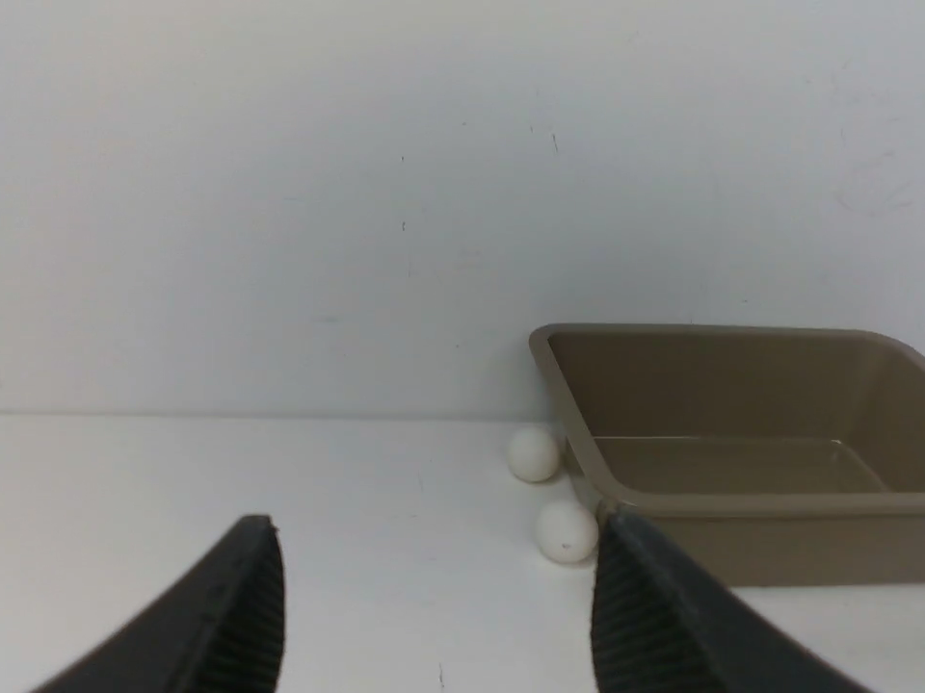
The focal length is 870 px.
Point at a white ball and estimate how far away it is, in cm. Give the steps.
Location: (568, 532)
Edges: (567, 500), (567, 562)
Span in pixels = 562 - 500 = 62 px
True span ~ 3.9 cm
Distance = focal length * true span / span in pixels = 870 * 3.9 / 62 = 54.7 cm
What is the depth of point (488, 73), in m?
0.587
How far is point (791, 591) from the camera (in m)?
0.563
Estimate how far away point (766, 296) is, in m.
0.692
